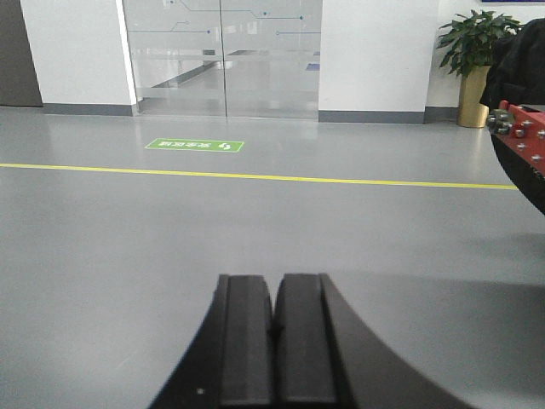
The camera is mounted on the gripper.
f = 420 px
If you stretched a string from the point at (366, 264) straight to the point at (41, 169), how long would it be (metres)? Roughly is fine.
About 2.25 metres.
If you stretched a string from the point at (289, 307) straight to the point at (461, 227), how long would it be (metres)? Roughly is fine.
About 2.08 metres.
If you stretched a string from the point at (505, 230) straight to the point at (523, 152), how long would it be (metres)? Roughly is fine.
About 1.14 metres.
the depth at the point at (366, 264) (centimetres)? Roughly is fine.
About 173 centimetres.
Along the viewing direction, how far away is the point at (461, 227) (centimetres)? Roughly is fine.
About 200 centimetres.
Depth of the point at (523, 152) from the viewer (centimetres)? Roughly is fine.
About 96 centimetres.
